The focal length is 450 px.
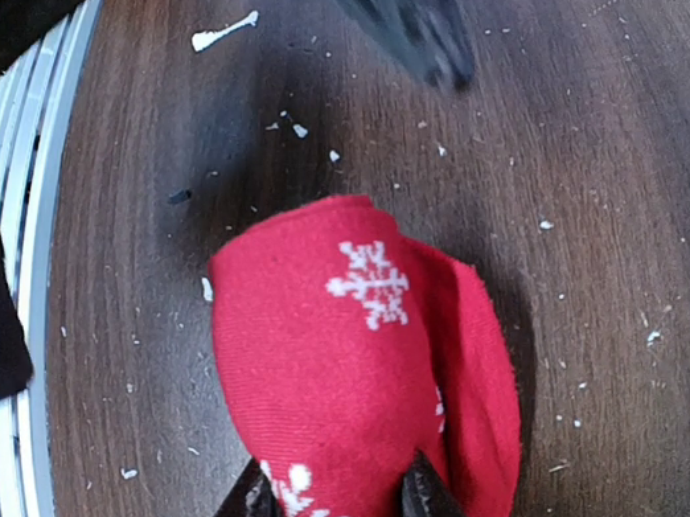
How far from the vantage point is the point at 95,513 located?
5.24 inches

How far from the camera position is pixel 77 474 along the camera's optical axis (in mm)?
139

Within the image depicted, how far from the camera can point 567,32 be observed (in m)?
0.10

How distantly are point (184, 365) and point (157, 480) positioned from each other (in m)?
0.04

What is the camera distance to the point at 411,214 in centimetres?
11.1

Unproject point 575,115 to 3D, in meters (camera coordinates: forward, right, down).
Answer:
(0.099, 0.058, -0.035)

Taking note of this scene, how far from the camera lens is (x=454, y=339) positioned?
0.09 meters

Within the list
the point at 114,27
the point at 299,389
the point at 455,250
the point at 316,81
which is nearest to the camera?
the point at 299,389

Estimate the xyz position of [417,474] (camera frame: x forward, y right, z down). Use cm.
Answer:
(7.0, 1.2, 3.7)

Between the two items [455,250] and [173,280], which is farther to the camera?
[173,280]

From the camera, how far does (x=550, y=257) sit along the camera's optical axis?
0.319 ft

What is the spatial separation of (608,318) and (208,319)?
107mm

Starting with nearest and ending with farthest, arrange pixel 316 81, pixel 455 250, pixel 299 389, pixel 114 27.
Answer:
pixel 299 389 → pixel 455 250 → pixel 316 81 → pixel 114 27

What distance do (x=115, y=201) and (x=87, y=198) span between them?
1.9cm

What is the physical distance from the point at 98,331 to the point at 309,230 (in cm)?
11.3

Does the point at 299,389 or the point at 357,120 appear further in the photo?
the point at 357,120

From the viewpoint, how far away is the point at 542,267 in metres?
0.10

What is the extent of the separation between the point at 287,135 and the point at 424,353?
0.08m

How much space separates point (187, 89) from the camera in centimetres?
14.8

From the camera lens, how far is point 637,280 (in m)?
0.09

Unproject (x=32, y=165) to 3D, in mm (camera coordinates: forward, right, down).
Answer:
(182, -155, -44)

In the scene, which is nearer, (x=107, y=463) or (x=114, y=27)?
(x=107, y=463)

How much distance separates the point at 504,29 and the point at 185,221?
11.2cm
